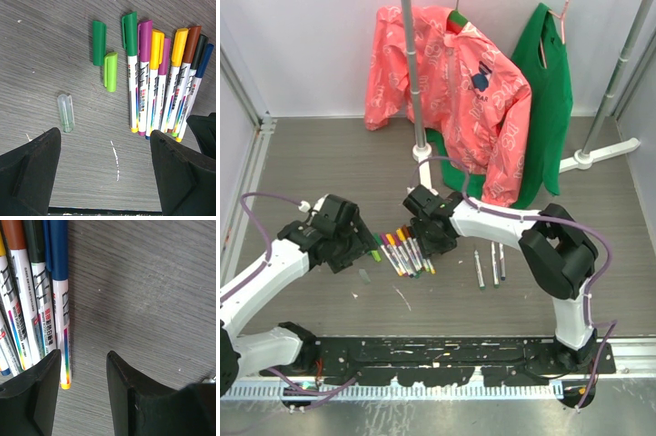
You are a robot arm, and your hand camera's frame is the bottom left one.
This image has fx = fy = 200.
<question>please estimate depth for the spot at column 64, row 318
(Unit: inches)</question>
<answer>about 5.3 inches</answer>
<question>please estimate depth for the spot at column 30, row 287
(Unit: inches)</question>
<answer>about 4.7 inches</answer>
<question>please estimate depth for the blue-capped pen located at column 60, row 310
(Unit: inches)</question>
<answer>about 5.2 inches</answer>
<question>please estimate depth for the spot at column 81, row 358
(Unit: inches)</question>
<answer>about 6.5 inches</answer>
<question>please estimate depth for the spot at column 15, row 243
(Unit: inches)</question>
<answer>about 4.0 inches</answer>
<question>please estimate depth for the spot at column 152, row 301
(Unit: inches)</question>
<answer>about 5.5 inches</answer>
